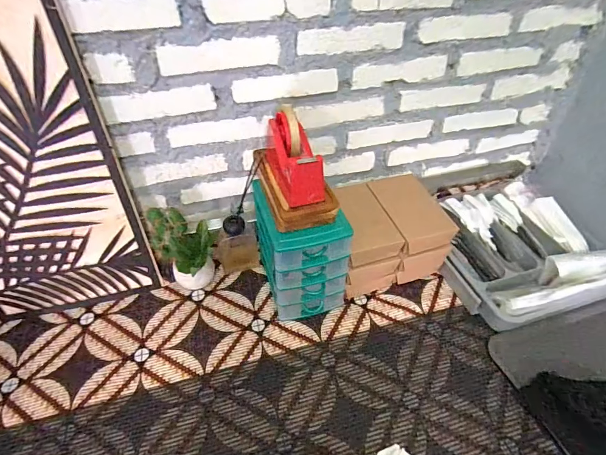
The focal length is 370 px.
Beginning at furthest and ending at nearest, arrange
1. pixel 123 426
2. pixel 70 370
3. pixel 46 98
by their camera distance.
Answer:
pixel 70 370 → pixel 123 426 → pixel 46 98

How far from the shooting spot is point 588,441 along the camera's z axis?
529 millimetres

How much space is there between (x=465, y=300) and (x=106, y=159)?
715mm

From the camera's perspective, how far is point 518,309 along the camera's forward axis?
66.8 cm

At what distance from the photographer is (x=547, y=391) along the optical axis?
0.584 m

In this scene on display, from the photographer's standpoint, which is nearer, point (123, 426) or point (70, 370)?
point (123, 426)

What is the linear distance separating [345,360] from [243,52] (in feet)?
1.804

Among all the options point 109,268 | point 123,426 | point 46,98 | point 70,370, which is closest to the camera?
point 46,98

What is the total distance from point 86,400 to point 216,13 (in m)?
0.653

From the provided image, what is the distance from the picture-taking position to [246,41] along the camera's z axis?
0.584 m

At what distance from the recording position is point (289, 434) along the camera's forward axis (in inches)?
22.36

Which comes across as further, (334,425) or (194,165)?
(194,165)

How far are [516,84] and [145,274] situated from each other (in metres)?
0.889

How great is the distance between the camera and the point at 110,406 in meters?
0.606

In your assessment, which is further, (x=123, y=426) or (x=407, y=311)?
(x=407, y=311)

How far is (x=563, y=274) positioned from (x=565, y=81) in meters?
0.448

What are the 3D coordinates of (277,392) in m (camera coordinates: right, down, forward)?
(-0.043, 0.276, 0.613)

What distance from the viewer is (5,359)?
66.6 cm

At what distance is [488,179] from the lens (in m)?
0.965

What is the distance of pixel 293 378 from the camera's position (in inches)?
24.79

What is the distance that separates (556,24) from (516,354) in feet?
2.135

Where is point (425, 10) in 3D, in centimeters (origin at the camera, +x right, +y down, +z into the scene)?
(21.3, -37.7, 63.9)

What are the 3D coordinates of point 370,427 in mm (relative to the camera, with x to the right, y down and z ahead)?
(105, 310, 569)
